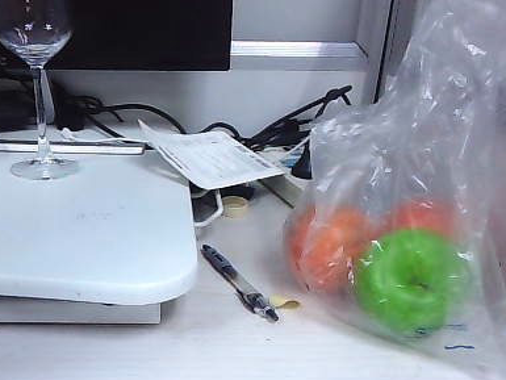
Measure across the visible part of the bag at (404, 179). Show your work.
Real size ≈ 22.1 cm
Endpoints: (395, 339), (414, 33)
Size in the image = √((414 - 395)² + (339 - 33)²) = 307 px
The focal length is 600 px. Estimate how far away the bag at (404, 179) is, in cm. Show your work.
Distance = focal length · real size / size in the image = 600 · 22.1 / 307 = 43.2 cm
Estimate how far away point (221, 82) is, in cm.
81.8
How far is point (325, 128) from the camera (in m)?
0.46
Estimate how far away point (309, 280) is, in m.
0.50
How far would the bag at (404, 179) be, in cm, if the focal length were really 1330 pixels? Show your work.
Distance = focal length · real size / size in the image = 1330 · 22.1 / 307 = 95.7 cm
